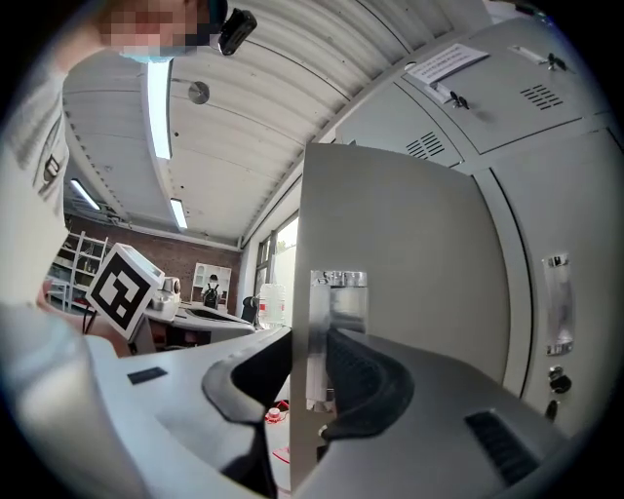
What's the depth of the spot at pixel column 272, row 296 in this frame?
A) 1.34 meters
B) 0.89 meters
A
What's the distance from my viewpoint to the spot at pixel column 219, row 207?
A) 1.88 meters
B) 1.32 meters
C) 2.66 meters
C
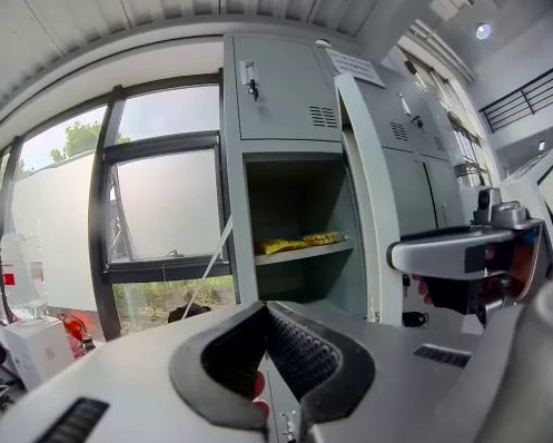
What's the depth of the spot at pixel column 217, row 205 in this frame?
A) 0.61 meters
B) 0.35 meters
C) 1.05 meters
C
What's the distance from my viewpoint to the spot at pixel column 171, row 112?
A) 2.05 meters
B) 0.98 meters
B
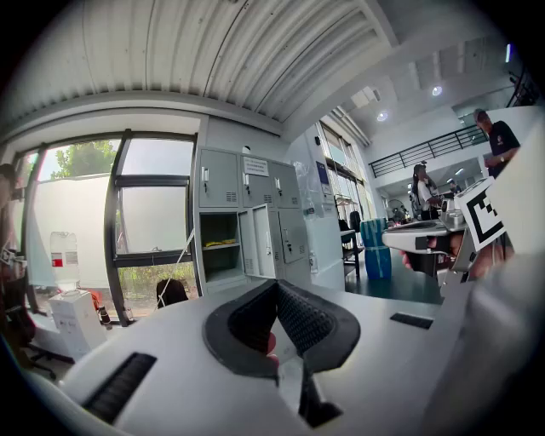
What's the depth of the spot at pixel column 355, row 161 in this frame?
A) 24.09 meters
B) 14.33 meters
C) 5.07 meters
D) 8.53 meters
C
What's the distance from my viewpoint to the spot at pixel column 322, row 106?
A) 1.33 meters
B) 4.54 meters
C) 2.01 meters
D) 3.02 meters
A
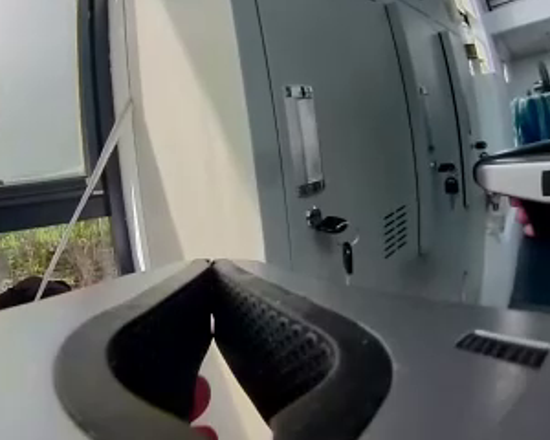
What's the depth of the spot at pixel column 250, row 209 in this frame?
A) 0.12 meters
B) 0.25 meters
B
What's the distance from my viewpoint to the spot at pixel column 162, row 70?
A) 0.24 meters
B) 0.47 meters
C) 0.17 meters
D) 0.33 meters
D
